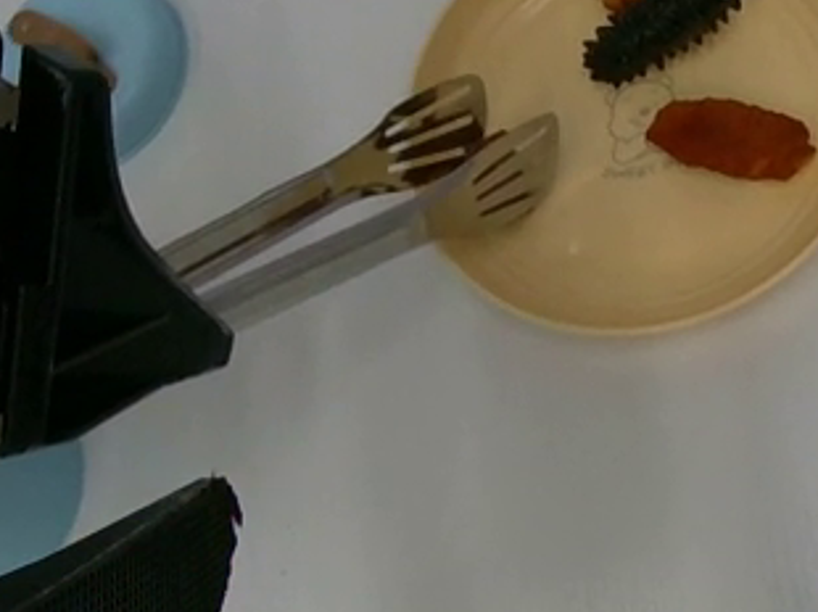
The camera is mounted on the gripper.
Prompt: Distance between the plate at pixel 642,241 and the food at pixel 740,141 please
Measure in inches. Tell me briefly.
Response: It comes to 2.2 inches.

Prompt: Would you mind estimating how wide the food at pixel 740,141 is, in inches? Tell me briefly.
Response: roughly 1.1 inches

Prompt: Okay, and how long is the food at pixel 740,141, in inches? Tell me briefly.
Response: It comes to about 2.5 inches.

